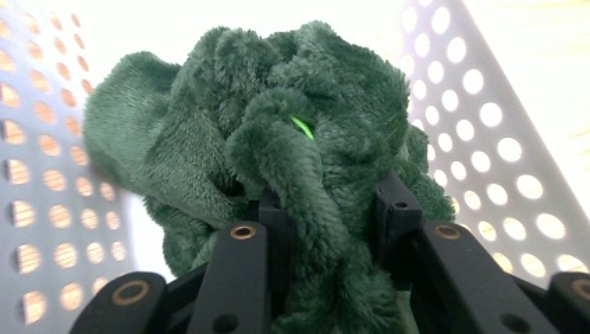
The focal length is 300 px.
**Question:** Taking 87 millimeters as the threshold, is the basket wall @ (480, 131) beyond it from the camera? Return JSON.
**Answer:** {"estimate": true}

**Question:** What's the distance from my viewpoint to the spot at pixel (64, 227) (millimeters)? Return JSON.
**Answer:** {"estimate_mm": 110}

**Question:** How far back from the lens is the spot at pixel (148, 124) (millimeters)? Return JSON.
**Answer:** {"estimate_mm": 92}

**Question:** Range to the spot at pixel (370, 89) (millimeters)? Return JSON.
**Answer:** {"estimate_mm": 78}

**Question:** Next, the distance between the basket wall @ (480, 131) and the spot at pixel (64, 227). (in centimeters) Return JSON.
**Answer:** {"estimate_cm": 16.0}

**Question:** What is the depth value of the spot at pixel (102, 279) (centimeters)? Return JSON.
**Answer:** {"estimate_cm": 12.2}

